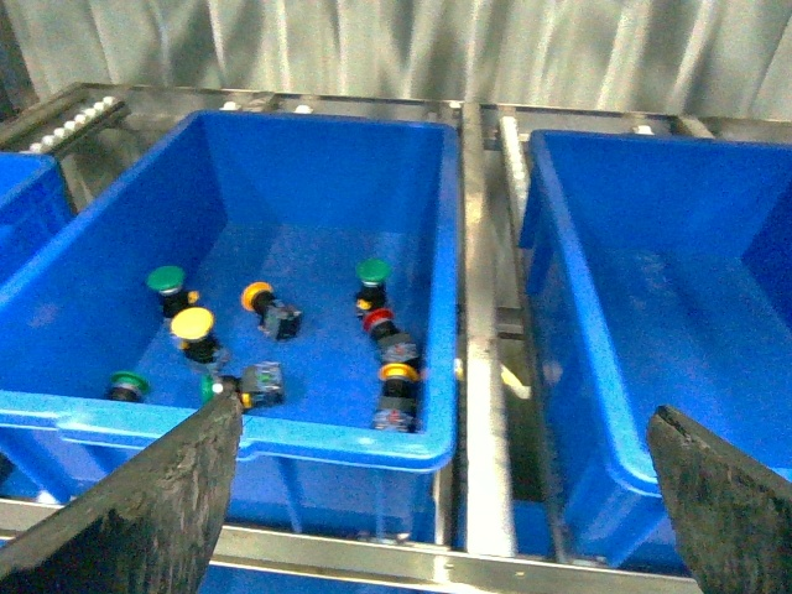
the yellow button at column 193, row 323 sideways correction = Left: 20.7 cm
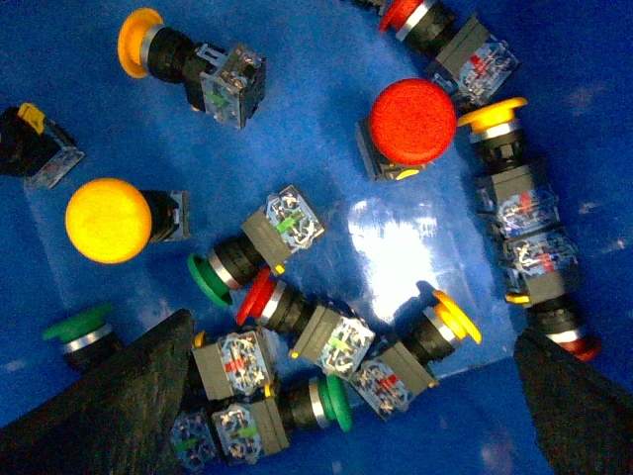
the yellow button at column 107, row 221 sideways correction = Left: 10.1 cm
